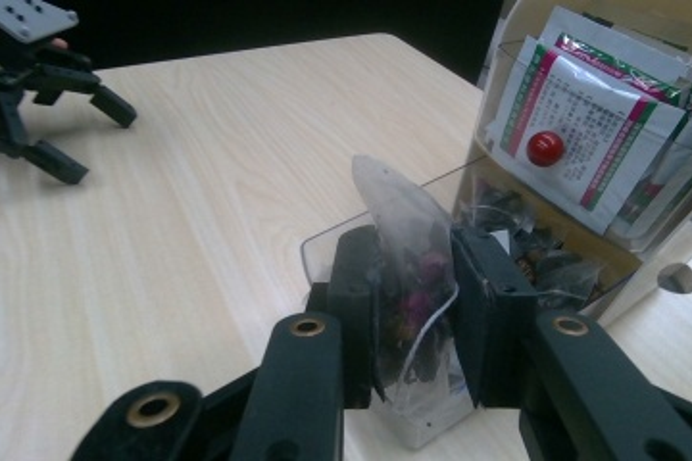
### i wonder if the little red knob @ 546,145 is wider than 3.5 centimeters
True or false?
False

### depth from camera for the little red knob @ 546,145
Around 20.0 centimeters

